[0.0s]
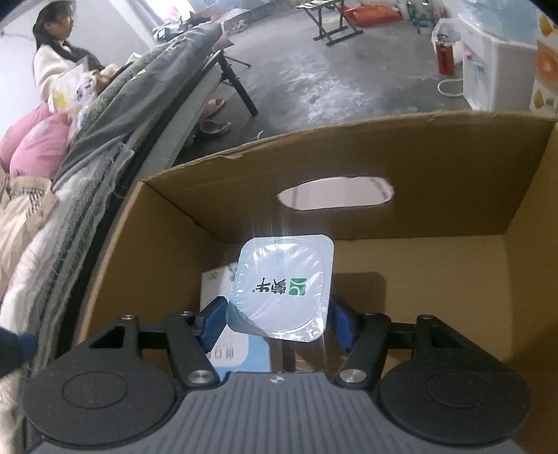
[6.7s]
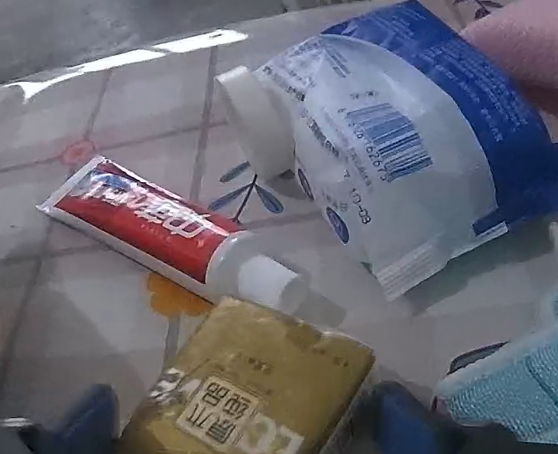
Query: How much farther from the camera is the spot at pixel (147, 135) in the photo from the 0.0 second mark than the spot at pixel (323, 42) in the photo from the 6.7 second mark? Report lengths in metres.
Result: 0.358 m.
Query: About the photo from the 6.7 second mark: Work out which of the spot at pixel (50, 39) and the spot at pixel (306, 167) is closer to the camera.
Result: The spot at pixel (306, 167).
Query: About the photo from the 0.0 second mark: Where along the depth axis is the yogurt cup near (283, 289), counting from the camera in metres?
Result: 0.121 m.
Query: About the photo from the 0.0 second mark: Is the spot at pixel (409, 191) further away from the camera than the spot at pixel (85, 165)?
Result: No.
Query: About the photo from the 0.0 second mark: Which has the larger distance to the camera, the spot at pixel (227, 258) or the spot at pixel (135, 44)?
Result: The spot at pixel (135, 44).
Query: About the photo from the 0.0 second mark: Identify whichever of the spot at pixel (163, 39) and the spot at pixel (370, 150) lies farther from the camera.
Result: The spot at pixel (163, 39).
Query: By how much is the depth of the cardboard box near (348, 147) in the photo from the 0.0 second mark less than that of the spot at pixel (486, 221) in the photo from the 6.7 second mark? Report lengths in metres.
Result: 0.057 m.
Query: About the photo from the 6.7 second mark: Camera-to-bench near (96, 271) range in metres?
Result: 0.227 m.
